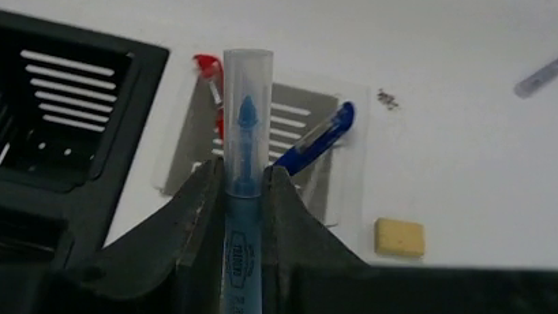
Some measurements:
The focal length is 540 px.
Prompt: What does the beige eraser block measure across?
Response: 22 mm

Prompt: What is the length of the beige eraser block at its widest or tallest, whichever is longer?
Response: 33 mm

